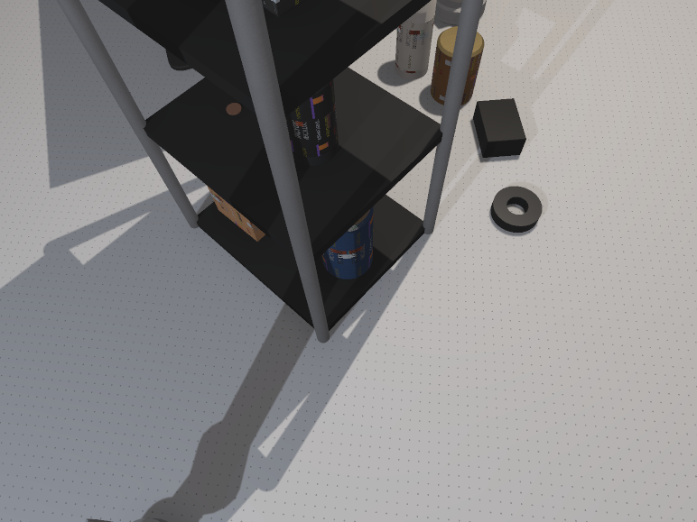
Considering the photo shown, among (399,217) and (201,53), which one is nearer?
(201,53)

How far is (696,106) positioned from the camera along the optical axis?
2.837ft

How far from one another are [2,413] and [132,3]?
567 millimetres

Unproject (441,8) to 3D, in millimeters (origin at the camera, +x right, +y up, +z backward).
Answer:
(175, 477, -961)

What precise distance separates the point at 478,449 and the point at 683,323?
1.091 feet

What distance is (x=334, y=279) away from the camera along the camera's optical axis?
2.370 ft

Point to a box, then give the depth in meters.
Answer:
(498, 128), 0.807 meters

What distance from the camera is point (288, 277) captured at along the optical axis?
72.7 cm

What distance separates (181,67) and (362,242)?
1.834 feet

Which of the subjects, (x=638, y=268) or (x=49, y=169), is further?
(x=49, y=169)

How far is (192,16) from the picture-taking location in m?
0.366

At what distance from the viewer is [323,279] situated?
2.374ft

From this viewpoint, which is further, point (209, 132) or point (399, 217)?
point (399, 217)

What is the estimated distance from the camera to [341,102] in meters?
0.601

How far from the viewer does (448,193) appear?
80.1cm

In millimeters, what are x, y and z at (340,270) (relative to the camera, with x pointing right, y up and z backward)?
(-10, -12, -692)

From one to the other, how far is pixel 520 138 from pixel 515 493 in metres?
0.510

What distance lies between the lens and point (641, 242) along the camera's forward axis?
748mm
